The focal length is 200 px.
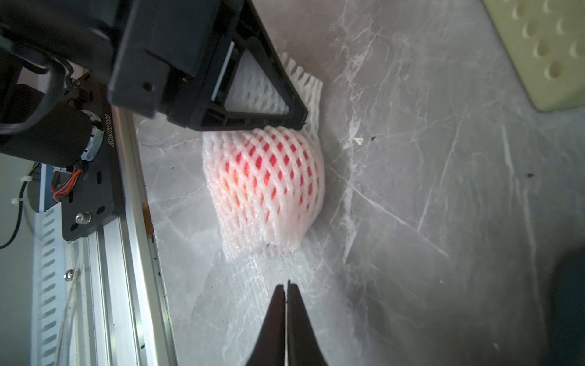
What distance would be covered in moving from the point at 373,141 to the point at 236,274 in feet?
0.475

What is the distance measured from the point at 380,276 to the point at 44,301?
12.49 inches

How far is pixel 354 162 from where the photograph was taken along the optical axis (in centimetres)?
15.9

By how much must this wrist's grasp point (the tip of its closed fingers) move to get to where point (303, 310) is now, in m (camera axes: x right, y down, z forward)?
(0.006, -0.005, -0.019)

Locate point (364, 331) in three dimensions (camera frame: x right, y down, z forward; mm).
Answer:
(50, 92, 132)

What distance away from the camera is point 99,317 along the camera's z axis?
18.8 centimetres

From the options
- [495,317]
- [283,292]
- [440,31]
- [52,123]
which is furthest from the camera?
[52,123]

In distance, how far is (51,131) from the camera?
0.197 m

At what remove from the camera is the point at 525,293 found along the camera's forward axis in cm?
11.6

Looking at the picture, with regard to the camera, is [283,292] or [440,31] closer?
[283,292]

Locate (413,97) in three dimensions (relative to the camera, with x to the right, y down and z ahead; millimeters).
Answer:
(100, -59, 160)

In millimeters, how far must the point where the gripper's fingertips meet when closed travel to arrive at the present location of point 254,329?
78

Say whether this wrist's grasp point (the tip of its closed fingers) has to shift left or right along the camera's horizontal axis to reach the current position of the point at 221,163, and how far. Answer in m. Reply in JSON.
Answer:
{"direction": "left", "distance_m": 0.041}

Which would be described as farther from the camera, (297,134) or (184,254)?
(184,254)

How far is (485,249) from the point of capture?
0.412 ft

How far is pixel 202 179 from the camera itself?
19.2cm

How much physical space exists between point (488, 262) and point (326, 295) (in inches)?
3.96

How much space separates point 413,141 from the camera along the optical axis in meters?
0.152

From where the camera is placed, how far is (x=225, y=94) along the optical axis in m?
0.110

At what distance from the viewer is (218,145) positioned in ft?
0.435

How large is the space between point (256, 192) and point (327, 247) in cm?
6.7

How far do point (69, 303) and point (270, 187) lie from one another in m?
0.236

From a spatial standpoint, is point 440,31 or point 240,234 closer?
point 240,234

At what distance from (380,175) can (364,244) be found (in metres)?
0.048

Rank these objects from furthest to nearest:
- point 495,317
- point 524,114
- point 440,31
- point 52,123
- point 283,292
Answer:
point 52,123 → point 440,31 → point 524,114 → point 495,317 → point 283,292

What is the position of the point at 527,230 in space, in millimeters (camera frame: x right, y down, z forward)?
(145, 29, 123)

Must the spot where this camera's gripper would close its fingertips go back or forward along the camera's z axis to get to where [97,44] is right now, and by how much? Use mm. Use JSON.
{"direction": "back", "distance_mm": 17}
